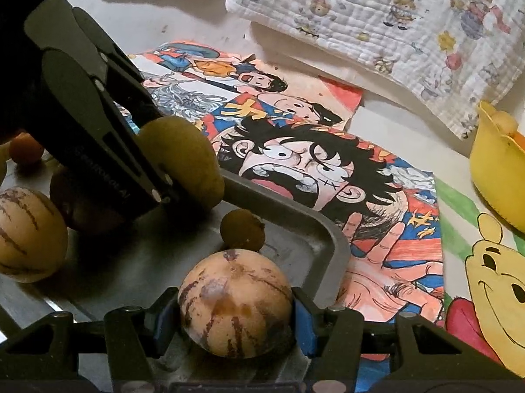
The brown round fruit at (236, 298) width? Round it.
4cm
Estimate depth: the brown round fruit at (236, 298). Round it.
11cm
